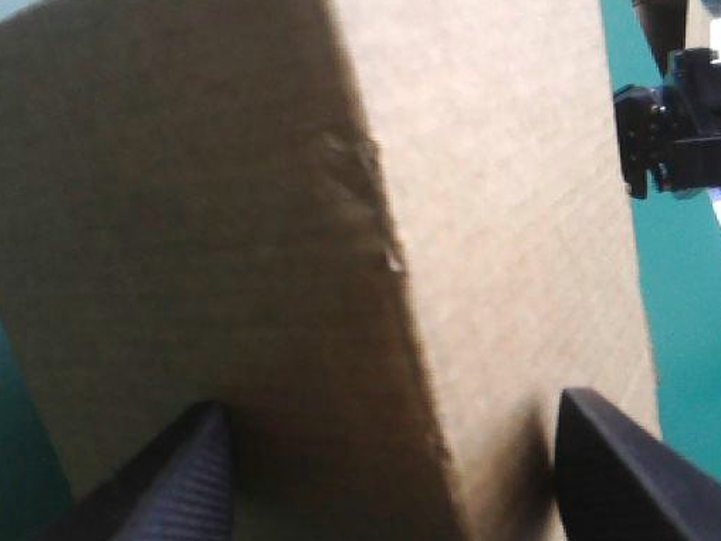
How far does the surface at column 368, row 235 lie from the point of view of this shot? (in mm)
about 92 millimeters
i need the depth for the cardboard box at pixel column 290, row 239
(in mm)
Write absent for anything that's not in the picture.
about 100 millimeters
how far the surface at column 558, row 310 from the surface at column 229, row 100
(in mm)
about 77 millimeters
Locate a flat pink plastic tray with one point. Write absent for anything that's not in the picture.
absent
